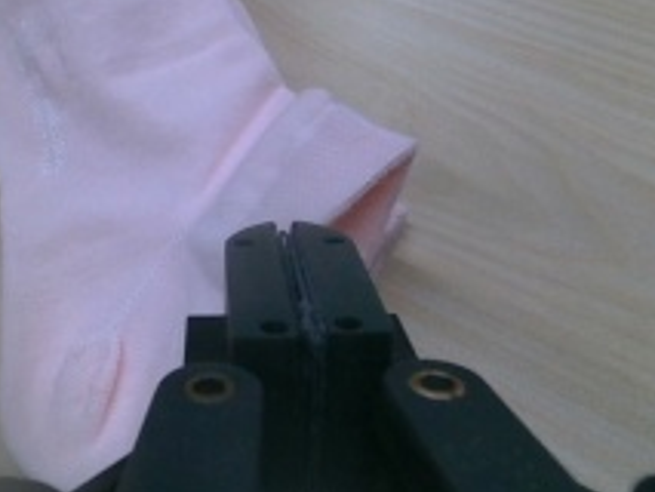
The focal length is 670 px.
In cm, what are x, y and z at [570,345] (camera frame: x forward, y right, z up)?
(14.5, 4.9, -2.0)

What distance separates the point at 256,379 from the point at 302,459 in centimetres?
1.7

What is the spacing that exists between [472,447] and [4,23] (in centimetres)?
18.1

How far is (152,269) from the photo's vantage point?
155 millimetres

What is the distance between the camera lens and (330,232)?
10.4 cm

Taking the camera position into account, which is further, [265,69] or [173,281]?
[265,69]

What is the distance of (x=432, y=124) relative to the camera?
0.183 meters

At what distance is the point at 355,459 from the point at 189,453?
0.027m

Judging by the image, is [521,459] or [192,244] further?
[192,244]

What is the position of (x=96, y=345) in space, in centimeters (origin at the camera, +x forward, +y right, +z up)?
(13.8, -4.9, -2.1)

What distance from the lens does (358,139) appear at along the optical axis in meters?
0.135

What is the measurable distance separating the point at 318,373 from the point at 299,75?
5.36 inches

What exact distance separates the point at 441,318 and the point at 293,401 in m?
0.075

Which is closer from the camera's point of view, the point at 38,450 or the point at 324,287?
the point at 324,287

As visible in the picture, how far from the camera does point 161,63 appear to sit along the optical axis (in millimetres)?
179

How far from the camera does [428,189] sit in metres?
0.171

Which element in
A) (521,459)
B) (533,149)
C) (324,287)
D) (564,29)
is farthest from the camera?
(564,29)

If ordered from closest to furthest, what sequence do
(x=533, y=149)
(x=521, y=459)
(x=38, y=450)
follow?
(x=521, y=459) → (x=38, y=450) → (x=533, y=149)

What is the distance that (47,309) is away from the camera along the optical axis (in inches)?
5.88

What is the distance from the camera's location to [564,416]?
0.136 meters

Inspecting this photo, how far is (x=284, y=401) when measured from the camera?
0.261ft

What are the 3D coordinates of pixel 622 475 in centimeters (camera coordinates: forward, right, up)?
(13.0, 5.2, -4.1)

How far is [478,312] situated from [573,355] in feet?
0.065
